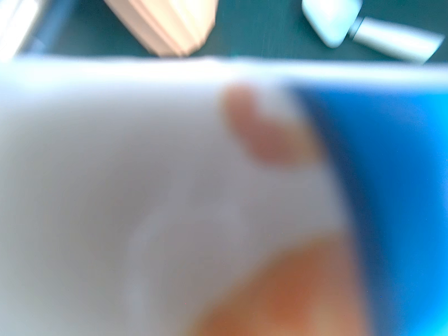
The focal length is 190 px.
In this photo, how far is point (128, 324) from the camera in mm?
74

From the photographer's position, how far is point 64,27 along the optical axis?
13.45 inches

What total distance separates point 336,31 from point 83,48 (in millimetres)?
433

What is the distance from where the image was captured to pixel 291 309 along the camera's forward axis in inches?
3.40

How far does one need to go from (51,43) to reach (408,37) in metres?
0.594

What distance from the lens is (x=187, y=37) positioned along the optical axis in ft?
0.935

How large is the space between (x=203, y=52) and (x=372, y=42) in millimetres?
267

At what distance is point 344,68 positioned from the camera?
32.3cm

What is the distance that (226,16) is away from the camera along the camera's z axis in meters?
0.337

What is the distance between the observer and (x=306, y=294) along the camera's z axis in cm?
19.2

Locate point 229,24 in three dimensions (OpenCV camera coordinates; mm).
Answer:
(7, -230, 335)

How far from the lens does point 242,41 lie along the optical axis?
0.332 m

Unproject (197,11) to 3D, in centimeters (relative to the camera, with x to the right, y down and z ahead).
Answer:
(-3.7, -19.4, 25.7)

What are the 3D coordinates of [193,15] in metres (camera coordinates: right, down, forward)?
(-0.042, -0.189, 0.257)

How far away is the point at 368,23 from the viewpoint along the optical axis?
12.72 inches

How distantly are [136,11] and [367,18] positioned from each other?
1.149 feet

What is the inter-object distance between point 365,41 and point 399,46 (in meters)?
0.044

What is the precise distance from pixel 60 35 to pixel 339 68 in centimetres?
49.7
